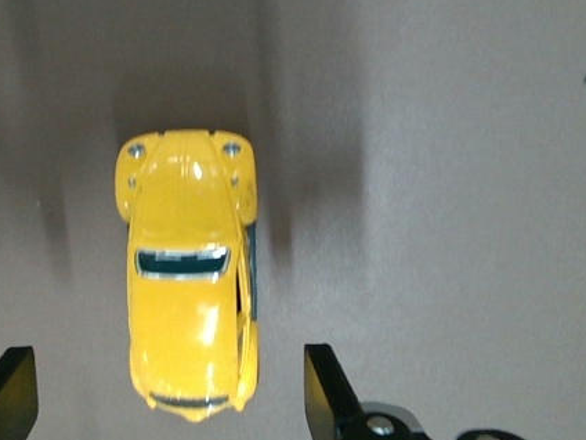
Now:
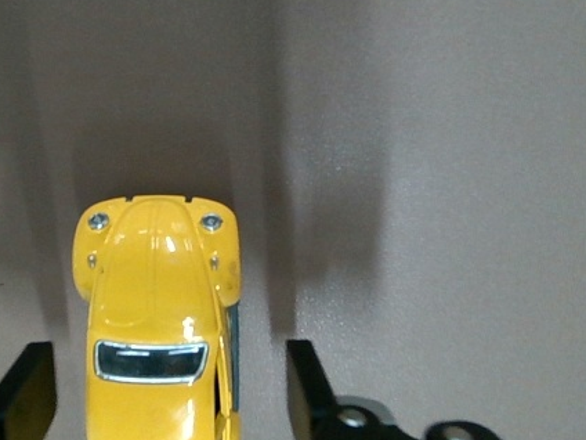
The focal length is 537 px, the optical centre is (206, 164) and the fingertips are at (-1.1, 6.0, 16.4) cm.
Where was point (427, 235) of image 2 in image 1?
[417, 163]
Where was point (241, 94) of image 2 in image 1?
[251, 45]
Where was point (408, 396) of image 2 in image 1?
[403, 307]
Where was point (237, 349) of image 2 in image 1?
[254, 266]
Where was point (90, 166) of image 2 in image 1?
[127, 107]
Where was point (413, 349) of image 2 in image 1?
[408, 265]
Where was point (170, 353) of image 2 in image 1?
[198, 259]
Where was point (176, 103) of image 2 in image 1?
[197, 52]
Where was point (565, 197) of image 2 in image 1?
[537, 126]
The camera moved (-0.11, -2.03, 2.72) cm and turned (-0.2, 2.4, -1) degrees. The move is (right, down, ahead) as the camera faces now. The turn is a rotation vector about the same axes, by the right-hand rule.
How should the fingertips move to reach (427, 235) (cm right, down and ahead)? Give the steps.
Match in image 1: (417, 163)
Lens distortion: small
Corrected for the turn = (417, 163) rotated by (0.2, -2.4, 1) degrees = (391, 165)
Disparity in y = 165 - 235 = -70 px
Pixels from centre = 165 - 164 = 1 px
Depth = (focal length * move down - pixels from centre * move ahead) / disparity = (537 * (-2.03) - 1 * 2.72) / (-70) = (-1090.11 - 2.72) / (-70) = -1092.83 / (-70) = 15.6 cm
Right of the camera = (x - centre x) * depth / focal length = (427 - 206) * 15.6 / 537 = 6.4 cm
Down from the camera = (y - centre y) * depth / focal length = (235 - 164) * 15.6 / 537 = 2.1 cm
Offset = (right, down, depth) - fingertips = (6.4, 2.1, 15.6) - (-1.1, 6.0, 16.4) = (7.5, -3.9, -0.8) cm
Is that point where the fingertips would close? no
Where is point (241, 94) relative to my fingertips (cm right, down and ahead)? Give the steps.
Match in image 1: (251, 45)
Lens distortion: small
Corrected for the turn = (251, 45) rotated by (0.2, -2.4, 1) degrees = (231, 44)
Disparity in y = 44 - 94 = -50 px
Pixels from centre = 44 - 164 = -120 px
Depth = (focal length * move down - pixels from centre * move ahead) / disparity = (537 * (-2.03) - (-120) * 2.72) / (-50) = (-1090.11 - (-326.4)) / (-50) = -763.71 / (-50) = 15.3 cm
Right of the camera = (x - centre x) * depth / focal length = (241 - 206) * 15.3 / 537 = 1.0 cm
Down from the camera = (y - centre y) * depth / focal length = (94 - 164) * 15.3 / 537 = -2.0 cm
Offset = (right, down, depth) - fingertips = (1.0, -2.0, 15.3) - (-1.1, 6.0, 16.4) = (2.1, -8.0, -1.1) cm
Is that point where the fingertips would close? no
